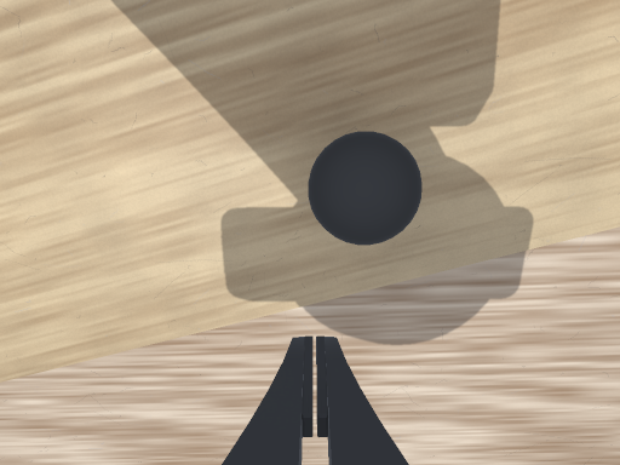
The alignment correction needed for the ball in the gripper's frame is 0.015 m to the right and 0.036 m up.
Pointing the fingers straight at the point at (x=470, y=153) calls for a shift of 0.061 m to the right and 0.042 m up.
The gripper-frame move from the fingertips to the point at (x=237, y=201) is 0.032 m to the left, 0.022 m up and 0.068 m forward.
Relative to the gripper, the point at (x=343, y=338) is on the right.
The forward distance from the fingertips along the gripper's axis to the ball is 0.028 m.
